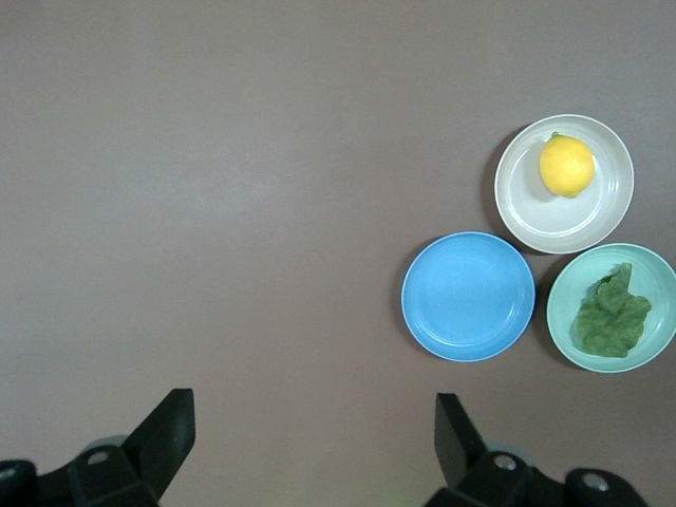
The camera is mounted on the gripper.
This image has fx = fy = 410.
Input: Which is closer to where the photo was taken from, the empty bright blue plate located at (467,297) or the lemon located at (567,165)?
Output: the lemon
Input: Which is closer to where the photo was taken from, the lettuce located at (612,320) or the point at (569,475)?
Output: the point at (569,475)
Input: How much distance separates the camera from the point at (468,232)?
Output: about 59.6 cm
Input: Need depth of the point at (211,168) from the camera.
Output: about 62.2 cm
Input: From the camera, how far is the point at (493,399)?
Output: about 65.2 cm
Input: What is the depth value of the point at (621,353)?
Output: about 62.0 cm
Input: Estimate the real-world distance between the lemon located at (567,165) and the lettuce located at (612,320).
Output: about 25.7 cm
Input: From the camera, how far is the point at (509,241)?
Output: about 62.0 cm
